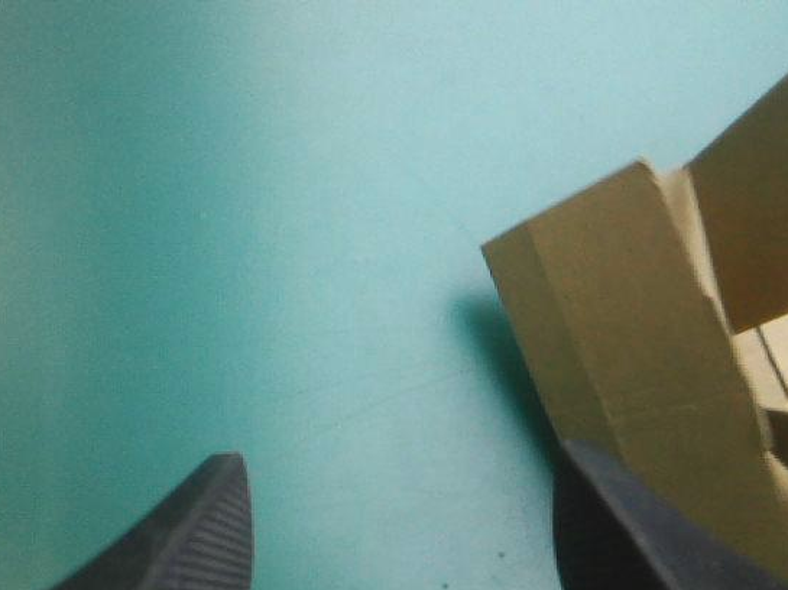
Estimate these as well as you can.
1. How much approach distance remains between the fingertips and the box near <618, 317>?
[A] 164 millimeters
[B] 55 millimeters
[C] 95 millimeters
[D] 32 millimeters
A
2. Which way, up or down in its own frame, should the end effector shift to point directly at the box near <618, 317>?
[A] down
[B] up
A
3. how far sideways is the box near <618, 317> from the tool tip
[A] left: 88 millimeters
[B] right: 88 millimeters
B
